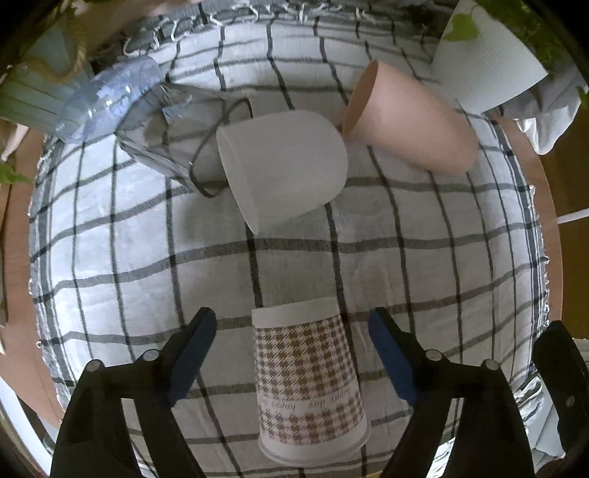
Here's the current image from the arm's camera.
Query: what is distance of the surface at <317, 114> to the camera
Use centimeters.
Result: 11.6cm.
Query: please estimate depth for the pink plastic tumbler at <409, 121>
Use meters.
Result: 0.123m.
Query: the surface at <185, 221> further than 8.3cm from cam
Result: Yep.
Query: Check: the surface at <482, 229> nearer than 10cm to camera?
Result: Nope.
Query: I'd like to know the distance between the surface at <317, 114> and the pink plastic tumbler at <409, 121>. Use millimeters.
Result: 67mm.
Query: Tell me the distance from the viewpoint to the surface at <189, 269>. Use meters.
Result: 0.153m.
